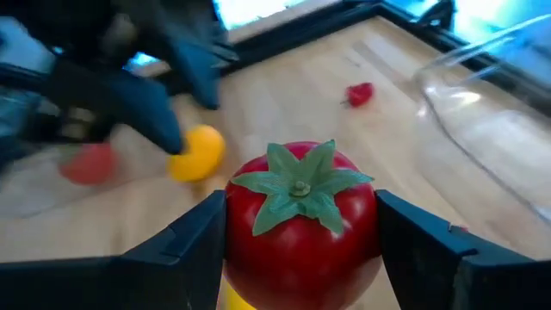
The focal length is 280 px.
Query: After a 180-degree roll of the camera about its lens axis, is the yellow lemon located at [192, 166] pictured to the left or right of the red tomato located at [89, 168]?
Result: left
Query: Does a tool sliding straight from the yellow lemon to the red tomato located at [89, 168] move toward the image's left edge?
Result: yes
